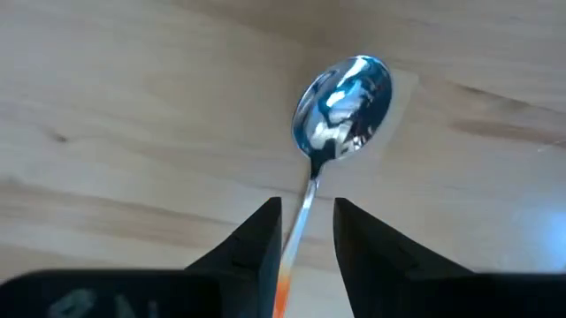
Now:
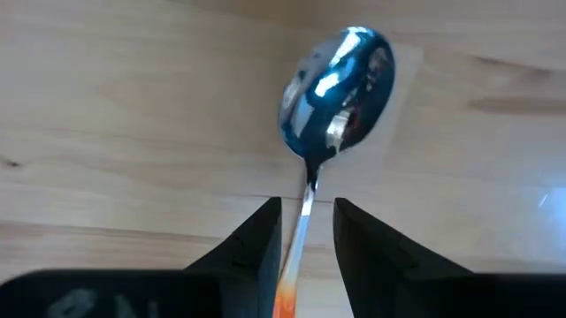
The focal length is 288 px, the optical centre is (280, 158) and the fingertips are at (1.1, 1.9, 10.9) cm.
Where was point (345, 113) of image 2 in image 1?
[349, 122]
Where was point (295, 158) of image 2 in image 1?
[302, 156]
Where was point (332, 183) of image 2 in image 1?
[332, 181]
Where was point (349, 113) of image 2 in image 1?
[352, 123]
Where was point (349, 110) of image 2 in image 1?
[353, 121]
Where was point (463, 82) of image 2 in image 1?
[451, 106]
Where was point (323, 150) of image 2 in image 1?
[326, 152]
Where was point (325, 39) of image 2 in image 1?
[338, 61]
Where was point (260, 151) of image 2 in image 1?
[271, 148]
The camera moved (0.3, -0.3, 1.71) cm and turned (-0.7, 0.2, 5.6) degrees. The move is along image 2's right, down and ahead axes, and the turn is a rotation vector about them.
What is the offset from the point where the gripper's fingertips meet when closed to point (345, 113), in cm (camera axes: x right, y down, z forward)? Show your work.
Match in image 1: (349, 122)
Lens distortion: small
With the camera's turn undone = (349, 122) rotated by (0.7, -0.2, -5.6) degrees = (344, 112)
Shift in x = 344 - 345 = -1 px, too small to triangulate
Depth ≈ 9.3 cm
Right of the camera = (x - centre x) · depth / focal length = (345 - 280) · 9.3 / 288 = 2.1 cm
Down from the camera = (y - centre y) · depth / focal length = (113 - 158) · 9.3 / 288 = -1.5 cm
From the fingertips = (right, down, depth) - fingertips = (2.1, -1.5, 9.3) - (1.1, 1.9, 10.9) = (1.0, -3.4, -1.6) cm
Between the fingers? no
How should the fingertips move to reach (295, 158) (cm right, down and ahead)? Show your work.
Match in image 1: (302, 156)
Lens distortion: small
With the camera's turn undone = (302, 156) rotated by (0.7, -0.2, -5.6) degrees = (301, 150)
Shift in y = 150 - 158 = -8 px, too small to triangulate
Depth ≈ 11.0 cm
Right of the camera = (x - centre x) · depth / focal length = (295 - 280) · 11.0 / 288 = 0.6 cm
Down from the camera = (y - centre y) · depth / focal length = (158 - 158) · 11.0 / 288 = 0.0 cm
From the fingertips = (right, down, depth) - fingertips = (0.6, 0.0, 11.0) - (1.1, 1.9, 10.9) = (-0.5, -1.9, 0.1) cm
Between the fingers? maybe
